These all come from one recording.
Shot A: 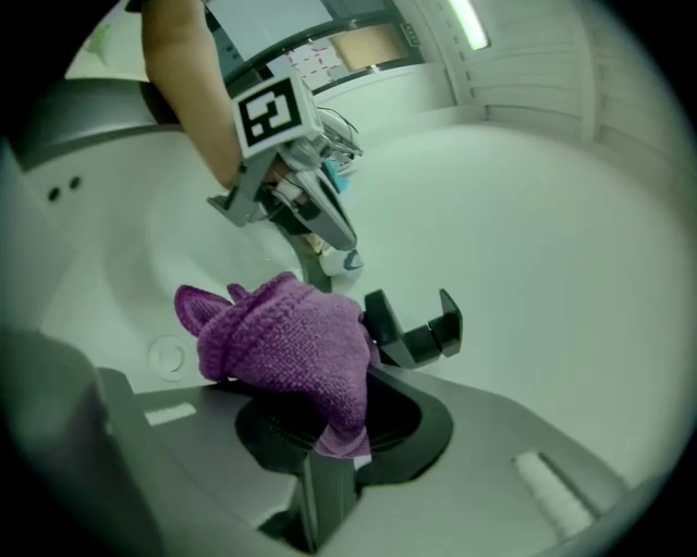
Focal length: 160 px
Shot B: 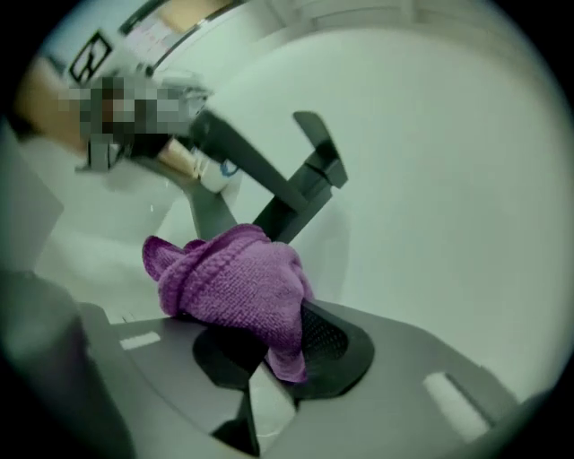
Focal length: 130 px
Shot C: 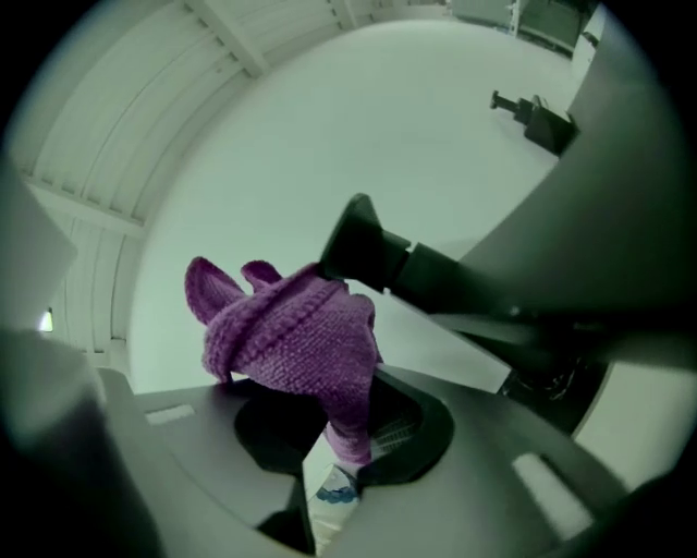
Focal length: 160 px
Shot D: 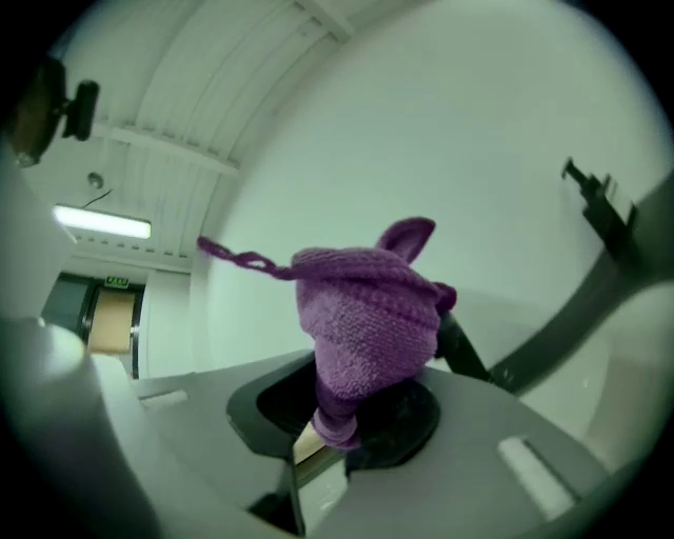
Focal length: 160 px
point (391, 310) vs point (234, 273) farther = point (234, 273)
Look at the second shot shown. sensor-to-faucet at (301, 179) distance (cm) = 13.9
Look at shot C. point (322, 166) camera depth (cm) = 24.6
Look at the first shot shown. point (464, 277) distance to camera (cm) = 27.5
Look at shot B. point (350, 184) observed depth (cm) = 19.3
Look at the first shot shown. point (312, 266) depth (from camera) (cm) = 33.9
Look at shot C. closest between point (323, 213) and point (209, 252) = point (323, 213)
